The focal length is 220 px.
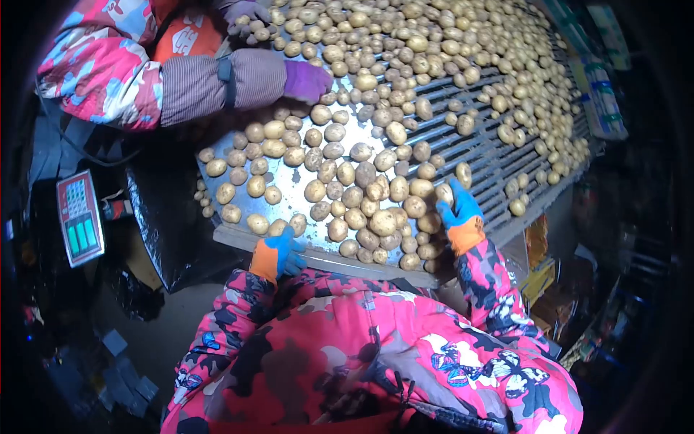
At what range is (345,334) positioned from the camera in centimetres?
19.3

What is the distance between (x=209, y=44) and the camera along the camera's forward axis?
0.395 meters

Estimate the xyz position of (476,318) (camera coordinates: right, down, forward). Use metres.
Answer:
(0.231, 0.191, 0.315)

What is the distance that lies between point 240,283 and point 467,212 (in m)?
0.436

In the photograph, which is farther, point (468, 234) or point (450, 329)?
point (468, 234)

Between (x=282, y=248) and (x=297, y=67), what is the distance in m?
0.348

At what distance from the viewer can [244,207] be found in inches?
19.54

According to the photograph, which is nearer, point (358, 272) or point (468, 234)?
point (468, 234)

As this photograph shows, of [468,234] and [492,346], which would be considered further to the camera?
[468,234]

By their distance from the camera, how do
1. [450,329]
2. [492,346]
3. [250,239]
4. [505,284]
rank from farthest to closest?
[250,239] > [505,284] > [450,329] > [492,346]

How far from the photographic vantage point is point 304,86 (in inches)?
14.21

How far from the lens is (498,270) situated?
0.321 metres

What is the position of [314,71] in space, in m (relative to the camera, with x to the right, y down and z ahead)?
(-0.064, -0.271, 0.368)

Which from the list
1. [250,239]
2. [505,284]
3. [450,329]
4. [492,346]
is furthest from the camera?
[250,239]

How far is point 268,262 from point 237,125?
0.329 m

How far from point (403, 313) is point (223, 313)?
28.8 cm

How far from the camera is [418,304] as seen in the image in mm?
244

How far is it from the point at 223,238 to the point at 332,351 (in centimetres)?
38.9

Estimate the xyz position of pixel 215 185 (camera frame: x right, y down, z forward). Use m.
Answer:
(-0.324, -0.063, 0.480)

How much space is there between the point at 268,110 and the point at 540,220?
3.975ft

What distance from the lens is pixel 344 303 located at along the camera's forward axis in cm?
23.8

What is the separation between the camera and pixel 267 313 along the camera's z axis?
0.343 metres

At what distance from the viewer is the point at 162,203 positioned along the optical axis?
58.0cm
